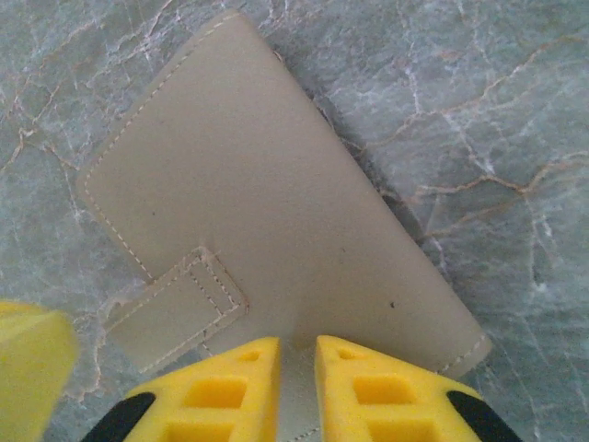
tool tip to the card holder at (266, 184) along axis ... 1.7 centimeters
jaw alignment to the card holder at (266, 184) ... 0.8 centimeters left and 4.0 centimeters up
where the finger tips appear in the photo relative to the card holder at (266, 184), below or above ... below
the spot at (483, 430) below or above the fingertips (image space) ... below
